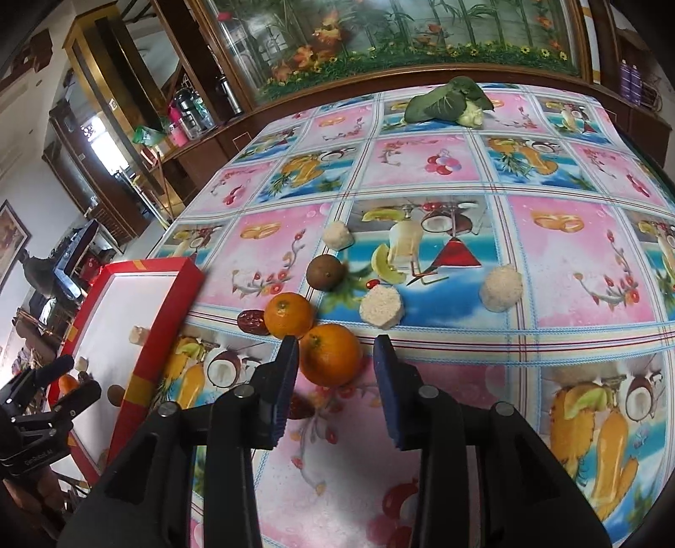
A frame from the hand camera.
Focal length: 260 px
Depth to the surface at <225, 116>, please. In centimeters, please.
125.8 cm
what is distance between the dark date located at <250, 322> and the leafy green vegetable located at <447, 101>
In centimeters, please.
36.8 cm
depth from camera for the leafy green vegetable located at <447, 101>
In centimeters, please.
27.8 cm
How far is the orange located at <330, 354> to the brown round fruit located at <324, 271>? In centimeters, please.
6.5 cm
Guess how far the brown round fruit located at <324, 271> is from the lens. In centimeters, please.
17.3 cm
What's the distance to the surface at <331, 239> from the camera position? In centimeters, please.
20.3 cm
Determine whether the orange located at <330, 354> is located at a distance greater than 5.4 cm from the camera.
yes
